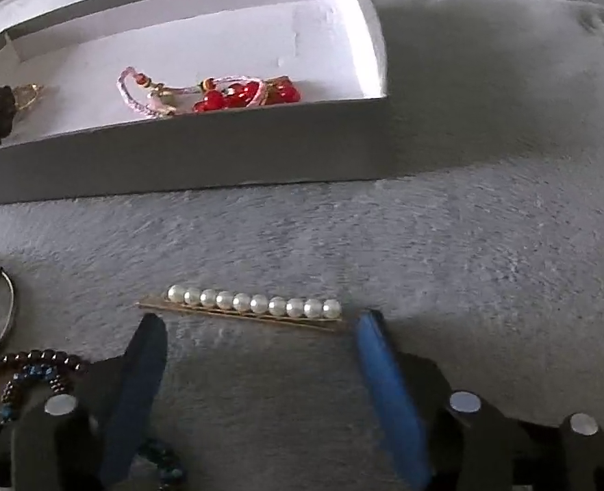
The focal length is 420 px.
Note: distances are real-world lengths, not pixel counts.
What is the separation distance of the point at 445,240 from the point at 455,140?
54 millimetres

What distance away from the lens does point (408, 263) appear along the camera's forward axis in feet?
0.438

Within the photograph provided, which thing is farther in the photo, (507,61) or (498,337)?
(507,61)

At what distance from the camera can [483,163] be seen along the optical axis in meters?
0.157

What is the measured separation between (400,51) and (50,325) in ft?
0.726

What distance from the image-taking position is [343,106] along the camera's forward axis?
0.425 feet

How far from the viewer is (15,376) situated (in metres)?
0.115

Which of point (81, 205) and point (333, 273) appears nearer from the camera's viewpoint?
point (333, 273)

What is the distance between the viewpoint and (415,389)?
8.4 cm

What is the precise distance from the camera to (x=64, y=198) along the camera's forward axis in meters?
0.166

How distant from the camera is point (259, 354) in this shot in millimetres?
120

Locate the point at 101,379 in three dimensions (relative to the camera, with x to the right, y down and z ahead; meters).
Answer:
(-0.045, 0.031, 0.085)

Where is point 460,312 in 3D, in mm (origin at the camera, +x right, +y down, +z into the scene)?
(48, 21, 121)

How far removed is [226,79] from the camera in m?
0.209

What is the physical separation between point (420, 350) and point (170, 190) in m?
0.112

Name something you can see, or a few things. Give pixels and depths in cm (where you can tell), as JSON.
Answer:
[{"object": "grey shallow box", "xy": [141, 175], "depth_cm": 15.5}, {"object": "dark bead bracelet", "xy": [44, 374]}, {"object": "grey bed cover", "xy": [571, 250], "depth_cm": 12.8}, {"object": "pearl hair pin", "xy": [250, 305], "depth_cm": 13.0}]

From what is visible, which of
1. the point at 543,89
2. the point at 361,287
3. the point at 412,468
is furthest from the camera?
the point at 543,89

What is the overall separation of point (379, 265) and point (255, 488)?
0.254 ft
